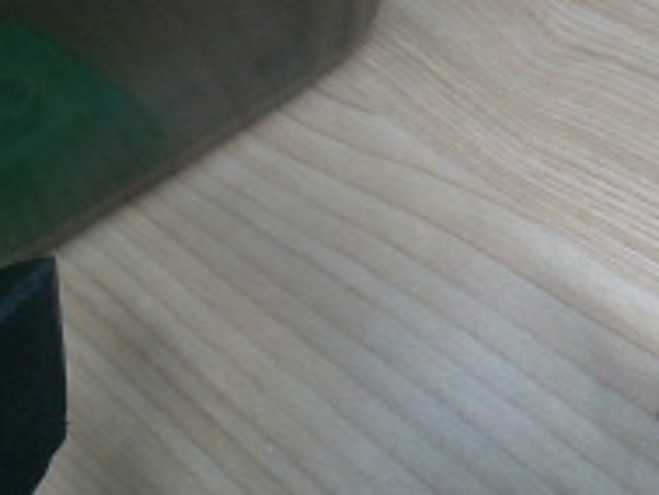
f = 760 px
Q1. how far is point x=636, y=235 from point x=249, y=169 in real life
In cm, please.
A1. 7.6 centimeters

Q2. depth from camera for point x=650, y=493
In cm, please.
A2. Looks like 11.9 centimeters.

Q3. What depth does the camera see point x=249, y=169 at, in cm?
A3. Roughly 15.2 centimeters from the viewpoint.

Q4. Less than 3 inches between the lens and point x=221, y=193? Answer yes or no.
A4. no

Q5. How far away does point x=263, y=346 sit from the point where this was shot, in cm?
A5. About 12.9 centimeters.

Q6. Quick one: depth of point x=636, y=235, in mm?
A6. Somewhere near 148 millimeters.

